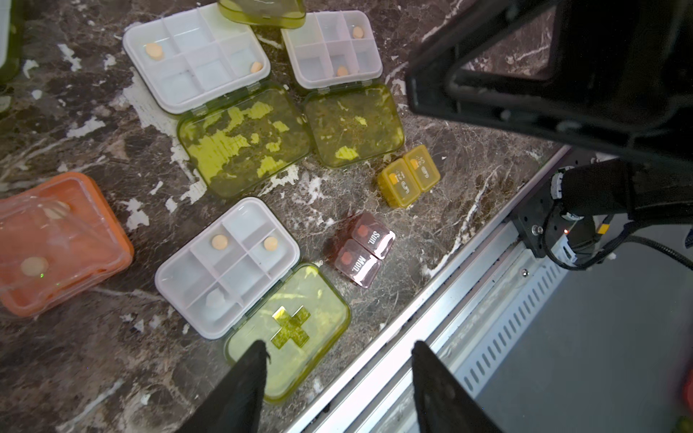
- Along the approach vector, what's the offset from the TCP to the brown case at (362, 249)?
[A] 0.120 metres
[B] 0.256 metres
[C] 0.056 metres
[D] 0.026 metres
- A
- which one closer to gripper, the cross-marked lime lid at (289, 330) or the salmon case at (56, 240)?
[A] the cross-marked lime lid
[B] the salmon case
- A
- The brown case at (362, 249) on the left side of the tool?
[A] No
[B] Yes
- A
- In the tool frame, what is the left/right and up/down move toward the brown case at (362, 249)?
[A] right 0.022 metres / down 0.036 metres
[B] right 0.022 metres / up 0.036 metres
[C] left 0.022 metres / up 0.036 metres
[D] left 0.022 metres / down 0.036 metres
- A
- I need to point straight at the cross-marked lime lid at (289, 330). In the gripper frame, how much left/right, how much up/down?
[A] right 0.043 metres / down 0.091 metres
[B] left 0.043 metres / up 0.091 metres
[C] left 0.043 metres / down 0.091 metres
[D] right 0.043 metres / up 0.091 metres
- C
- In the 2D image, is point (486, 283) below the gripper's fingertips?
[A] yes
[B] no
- B
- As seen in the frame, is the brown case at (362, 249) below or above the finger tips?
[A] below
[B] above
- B
